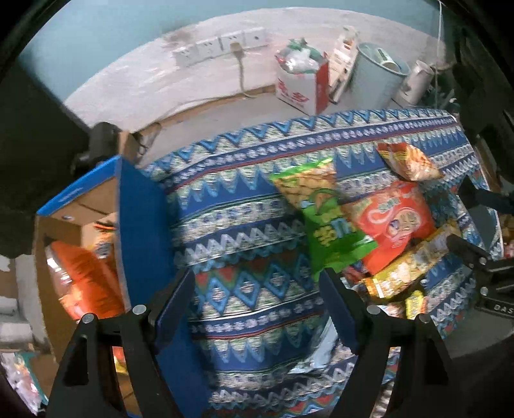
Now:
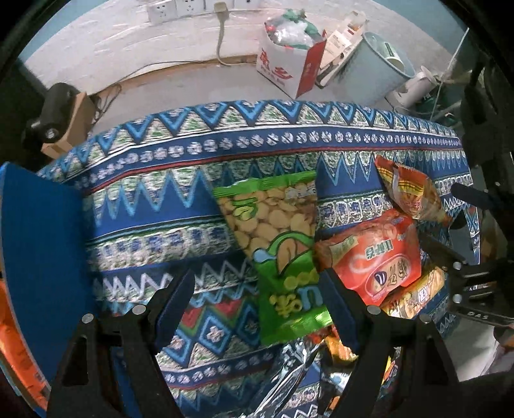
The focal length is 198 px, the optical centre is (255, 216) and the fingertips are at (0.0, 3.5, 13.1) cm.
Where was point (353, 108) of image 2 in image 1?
[352, 113]
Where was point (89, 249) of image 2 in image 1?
[175, 229]
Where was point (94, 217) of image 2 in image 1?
[180, 205]
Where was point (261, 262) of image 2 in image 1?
[305, 207]
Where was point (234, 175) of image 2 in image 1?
[280, 168]
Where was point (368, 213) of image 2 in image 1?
[378, 184]
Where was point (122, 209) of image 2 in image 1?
[206, 194]
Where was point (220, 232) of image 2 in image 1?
[277, 204]
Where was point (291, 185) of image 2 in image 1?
[317, 167]
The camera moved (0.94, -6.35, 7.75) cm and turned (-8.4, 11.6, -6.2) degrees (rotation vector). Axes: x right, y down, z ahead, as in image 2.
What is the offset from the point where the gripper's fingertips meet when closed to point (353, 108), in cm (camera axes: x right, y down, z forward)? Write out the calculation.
In image 1: (352, 113)
Lens distortion: too large to triangulate
Depth ≈ 17.8 cm
Right of the camera ≈ 10.9 cm
Down from the camera ≈ -12.1 cm
Offset = (right, down, depth) - fingertips = (10.9, -12.1, 17.8) - (0.0, 3.5, 13.1) = (10.9, -15.6, 4.7) cm
Would closing now pinch that exact spot? no
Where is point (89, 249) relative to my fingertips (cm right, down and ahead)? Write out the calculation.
In image 1: (175, 229)
Lens distortion: too large to triangulate
Depth ≈ 13.9 cm
Right of the camera ≈ -16.1 cm
Down from the camera ≈ 3.3 cm
Offset = (right, down, depth) - fingertips = (-16.1, 3.3, 13.9) - (0.0, 3.5, 13.1) = (-16.1, -0.2, 0.8) cm
Would closing now pinch that exact spot? no
